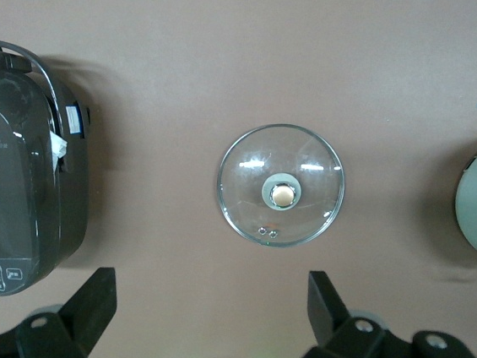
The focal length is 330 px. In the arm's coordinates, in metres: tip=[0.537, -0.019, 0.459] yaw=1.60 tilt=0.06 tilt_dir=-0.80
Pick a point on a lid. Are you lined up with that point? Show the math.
Lid: at (279, 178)
Spot straight below the gripper: (238, 166)
Gap right in the image ≈ 0.073 m
Gap up in the image ≈ -0.019 m
Image right, in the arm's axes = (cos(yaw), sin(yaw)) = (cos(1.60), sin(1.60)) = (-0.029, 1.000)
Image up, in the arm's axes = (-sin(yaw), cos(yaw)) = (-1.000, -0.029)
Move = gap right × image right + gap up × image up = 0.073 × (-0.029, 1.000) + (-0.019) × (-1.000, -0.029) = (0.017, 0.074) m
Target = tip + move = (0.537, -0.019) + (0.017, 0.074) = (0.554, 0.055) m
Length of the move = √(0.017² + 0.074²) = 0.076 m
Lined up (within 0.02 m)? 0.076 ≥ 0.02, so no
